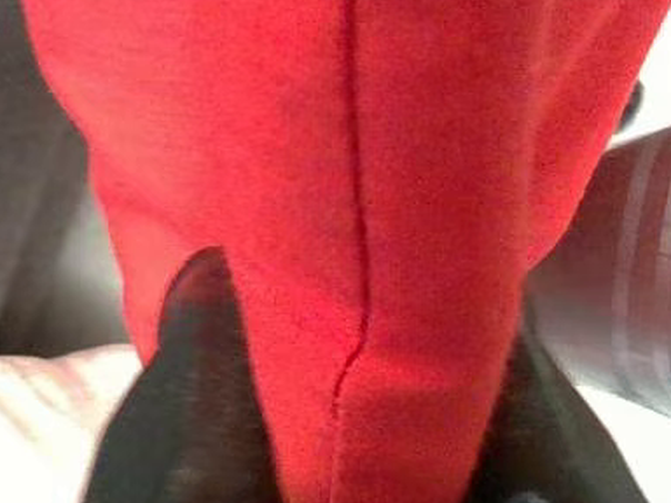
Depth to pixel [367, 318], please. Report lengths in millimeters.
55
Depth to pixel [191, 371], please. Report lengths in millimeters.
61
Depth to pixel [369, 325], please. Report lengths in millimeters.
55
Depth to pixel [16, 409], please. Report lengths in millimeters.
420
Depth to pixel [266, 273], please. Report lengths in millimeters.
55
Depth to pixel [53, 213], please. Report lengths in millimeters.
500
